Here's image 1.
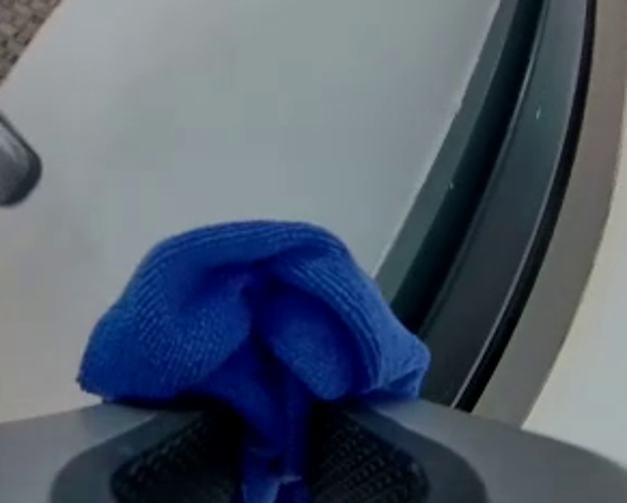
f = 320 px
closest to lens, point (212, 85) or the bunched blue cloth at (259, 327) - the bunched blue cloth at (259, 327)
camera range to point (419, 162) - 23 cm
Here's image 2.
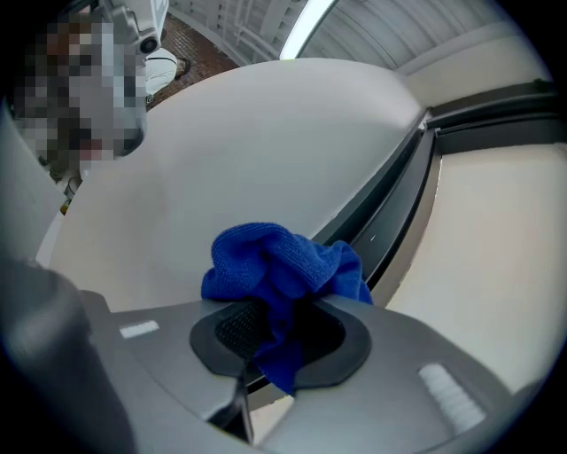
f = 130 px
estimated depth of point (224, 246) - 8 cm
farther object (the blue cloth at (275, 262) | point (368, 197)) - point (368, 197)
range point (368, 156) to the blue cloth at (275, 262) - 26 cm
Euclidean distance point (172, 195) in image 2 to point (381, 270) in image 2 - 22 cm
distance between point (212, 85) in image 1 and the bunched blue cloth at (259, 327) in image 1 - 16 cm
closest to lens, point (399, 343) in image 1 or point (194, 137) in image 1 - point (399, 343) in image 1
